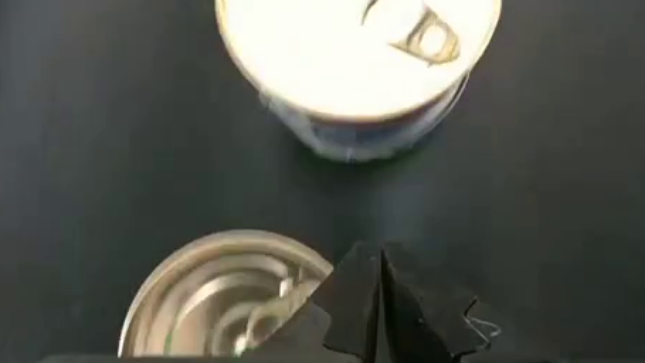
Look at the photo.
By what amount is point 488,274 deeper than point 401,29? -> 7.0cm
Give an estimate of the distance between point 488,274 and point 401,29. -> 12.1cm
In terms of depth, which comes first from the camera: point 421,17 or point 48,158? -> Point 421,17
